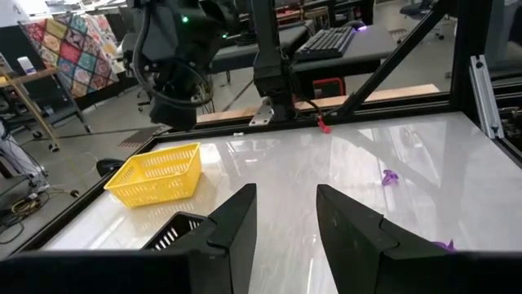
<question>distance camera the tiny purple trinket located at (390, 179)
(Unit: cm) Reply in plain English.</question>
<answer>The image puts the tiny purple trinket located at (390, 179) at a depth of 38.6 centimeters.</answer>
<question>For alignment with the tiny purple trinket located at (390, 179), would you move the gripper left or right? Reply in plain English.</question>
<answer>From the hand's current position, the tiny purple trinket located at (390, 179) is to the right.</answer>
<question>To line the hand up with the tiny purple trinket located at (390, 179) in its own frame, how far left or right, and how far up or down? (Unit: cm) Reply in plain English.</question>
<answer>The alignment correction needed for the tiny purple trinket located at (390, 179) in the end effector's frame is 17.5 centimeters right and 11.7 centimeters down.</answer>
